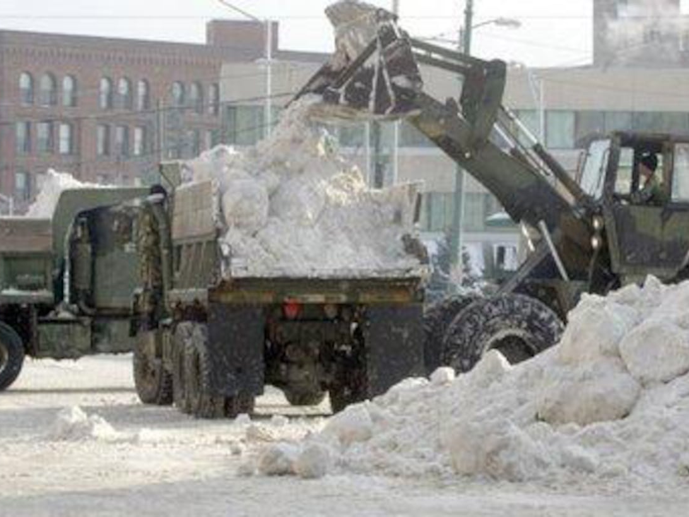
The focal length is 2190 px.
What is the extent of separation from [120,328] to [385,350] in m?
8.52

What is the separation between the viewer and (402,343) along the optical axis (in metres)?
22.8

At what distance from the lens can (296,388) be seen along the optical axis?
2356cm

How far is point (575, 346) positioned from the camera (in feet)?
57.8

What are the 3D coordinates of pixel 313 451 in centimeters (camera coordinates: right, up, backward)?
(-22, -138, -1574)

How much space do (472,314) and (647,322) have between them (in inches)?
261

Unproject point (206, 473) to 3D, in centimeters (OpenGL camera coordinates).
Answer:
(-104, -161, -1647)

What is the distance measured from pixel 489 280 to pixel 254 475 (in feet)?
40.7

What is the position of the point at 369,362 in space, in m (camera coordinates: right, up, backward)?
(0.26, -1.08, -22.76)

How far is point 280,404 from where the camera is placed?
86.1 feet

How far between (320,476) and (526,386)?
8.91 ft

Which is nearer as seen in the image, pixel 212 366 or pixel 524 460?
pixel 524 460

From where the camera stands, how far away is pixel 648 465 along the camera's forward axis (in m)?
15.4

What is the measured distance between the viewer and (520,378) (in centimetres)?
1798

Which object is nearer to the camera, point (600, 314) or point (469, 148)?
point (600, 314)

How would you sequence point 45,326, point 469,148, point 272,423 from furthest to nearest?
point 45,326, point 469,148, point 272,423

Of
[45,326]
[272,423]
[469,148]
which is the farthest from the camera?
[45,326]

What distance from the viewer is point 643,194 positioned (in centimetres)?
2476

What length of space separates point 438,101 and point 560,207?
6.26 ft

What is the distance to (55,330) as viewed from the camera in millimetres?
30488

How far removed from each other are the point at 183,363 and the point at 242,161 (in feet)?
7.43

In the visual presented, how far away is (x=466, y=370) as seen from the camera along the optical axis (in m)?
23.9

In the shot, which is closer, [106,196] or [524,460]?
[524,460]
